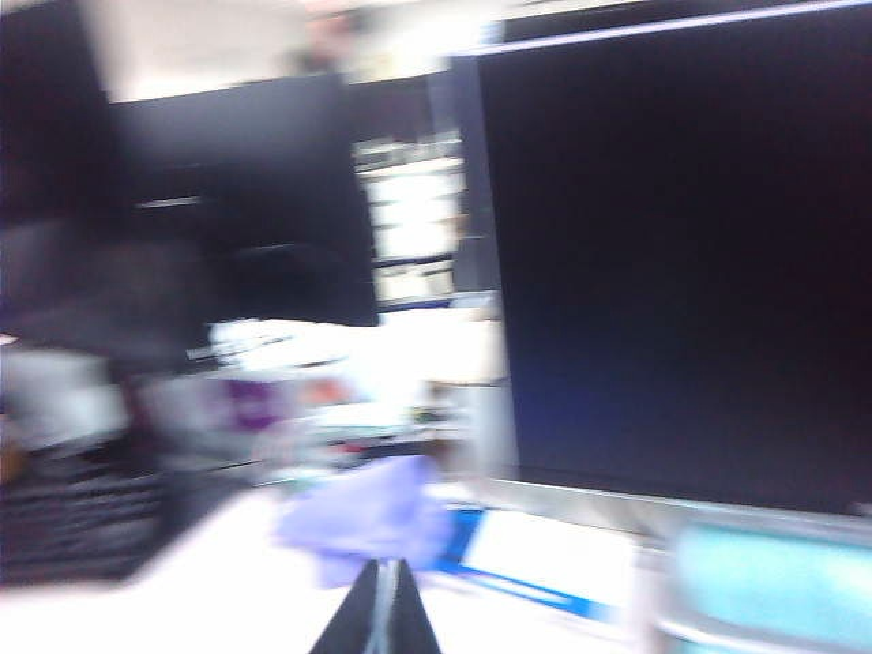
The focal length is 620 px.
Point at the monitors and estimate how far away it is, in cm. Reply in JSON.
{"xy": [681, 260], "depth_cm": 39.5}
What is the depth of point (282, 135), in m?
0.722
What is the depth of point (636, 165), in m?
0.387
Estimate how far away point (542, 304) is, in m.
0.438
